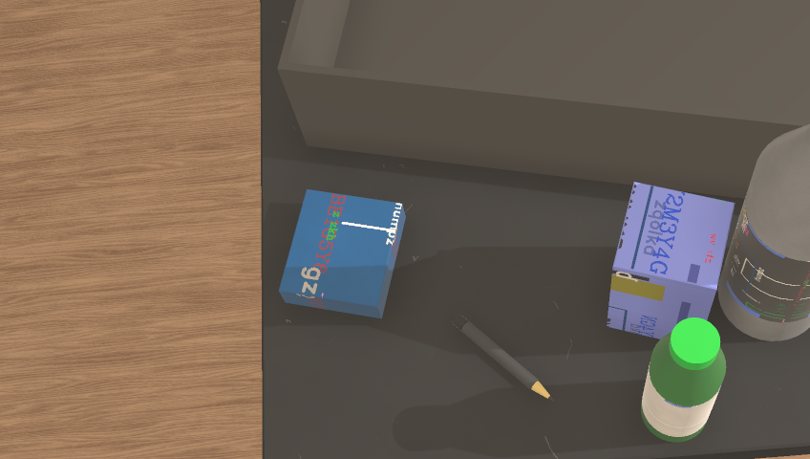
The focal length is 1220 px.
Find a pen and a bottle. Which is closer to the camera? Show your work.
Pen: at (500, 356), depth ≈ 91.1 cm
Bottle: at (683, 381), depth ≈ 77.2 cm
Compare the depths: 77.2 < 91.1
Closer: bottle
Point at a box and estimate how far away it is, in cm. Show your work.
Location: (667, 259)
Edge pixels: (616, 253), (718, 275)
Size in pixels = √((718 - 616)² + (275 - 253)²) = 104 px
Physical size ≈ 6.8 cm
Depth = focal length × physical size / size in pixels = 1220 × 6.8 / 104 = 79.8 cm
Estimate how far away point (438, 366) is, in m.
0.923
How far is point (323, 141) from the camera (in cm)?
100.2
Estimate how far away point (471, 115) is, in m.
0.915
